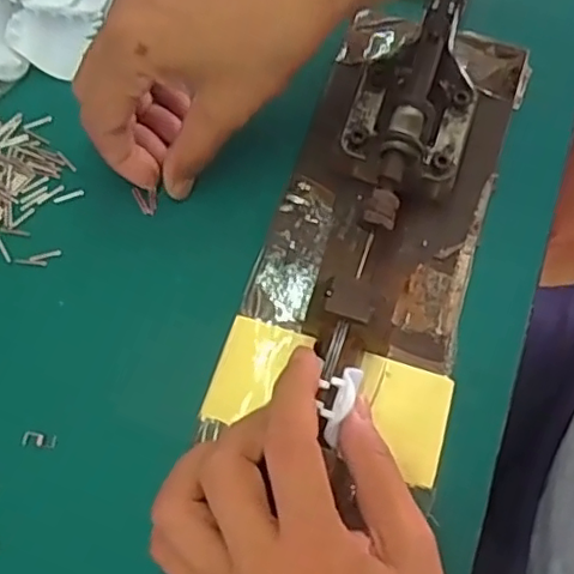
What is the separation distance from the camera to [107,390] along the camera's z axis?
333 millimetres

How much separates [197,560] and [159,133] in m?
0.210

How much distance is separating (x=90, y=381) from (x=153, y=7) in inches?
6.66

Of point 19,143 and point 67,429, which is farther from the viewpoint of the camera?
point 19,143

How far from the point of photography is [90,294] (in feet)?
1.134

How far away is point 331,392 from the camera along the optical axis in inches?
10.95

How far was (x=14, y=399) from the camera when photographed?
32.8 centimetres

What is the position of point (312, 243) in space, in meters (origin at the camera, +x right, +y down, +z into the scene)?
(0.012, -0.021, 0.341)

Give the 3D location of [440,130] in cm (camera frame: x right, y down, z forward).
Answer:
(7.4, -7.5, 33.4)

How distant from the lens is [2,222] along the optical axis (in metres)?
0.356

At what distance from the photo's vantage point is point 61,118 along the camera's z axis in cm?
37.4

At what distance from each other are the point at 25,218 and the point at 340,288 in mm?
174

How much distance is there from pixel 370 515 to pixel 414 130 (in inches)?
6.38

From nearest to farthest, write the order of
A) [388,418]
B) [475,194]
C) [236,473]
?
[236,473]
[388,418]
[475,194]

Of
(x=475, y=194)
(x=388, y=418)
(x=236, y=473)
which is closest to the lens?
(x=236, y=473)

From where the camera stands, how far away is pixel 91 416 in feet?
1.079

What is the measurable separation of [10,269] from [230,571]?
191 millimetres

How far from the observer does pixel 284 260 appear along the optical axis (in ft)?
1.114

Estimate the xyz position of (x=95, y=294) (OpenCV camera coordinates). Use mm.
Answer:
(-94, 4, 346)

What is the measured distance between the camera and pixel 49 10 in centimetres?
37.6

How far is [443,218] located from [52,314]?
0.198m

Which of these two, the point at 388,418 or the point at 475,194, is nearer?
the point at 388,418

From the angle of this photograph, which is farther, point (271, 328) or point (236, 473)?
point (271, 328)
